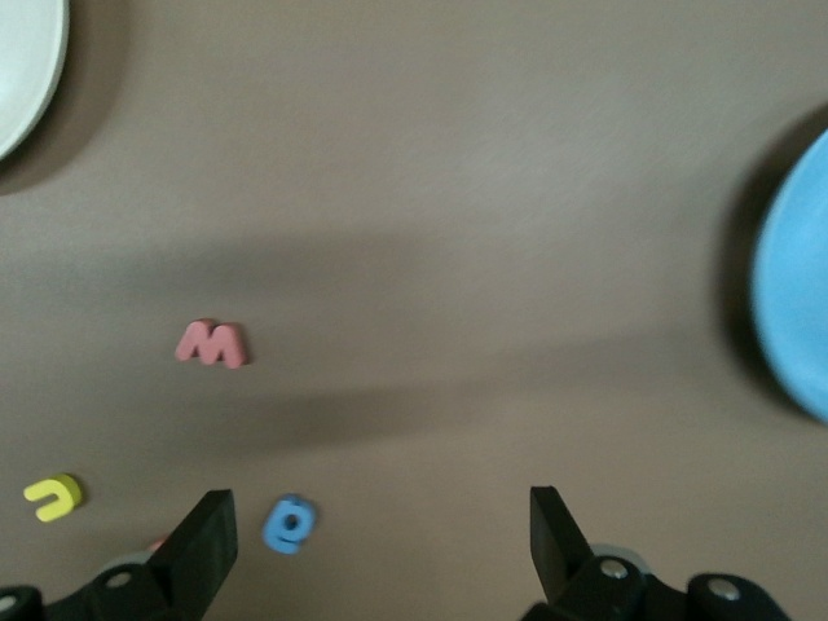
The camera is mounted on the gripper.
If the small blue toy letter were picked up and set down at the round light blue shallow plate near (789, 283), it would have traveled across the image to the right.
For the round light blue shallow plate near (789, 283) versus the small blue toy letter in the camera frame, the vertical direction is up.
